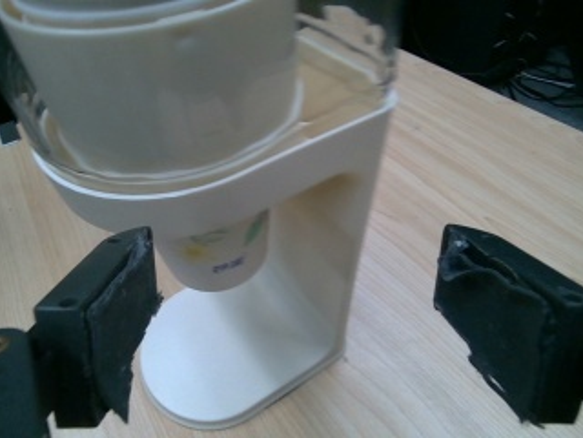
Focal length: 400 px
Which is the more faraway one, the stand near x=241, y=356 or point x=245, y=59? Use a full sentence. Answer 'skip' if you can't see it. Of the stand near x=241, y=356 and point x=245, y=59, the more remote from the camera is the stand near x=241, y=356.
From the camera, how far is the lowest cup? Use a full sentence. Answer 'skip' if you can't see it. The z-distance from the camera to the lowest cup is 0.156 meters.
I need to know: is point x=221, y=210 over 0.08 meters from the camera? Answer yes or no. Yes
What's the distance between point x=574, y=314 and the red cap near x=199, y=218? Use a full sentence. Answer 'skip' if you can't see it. skip
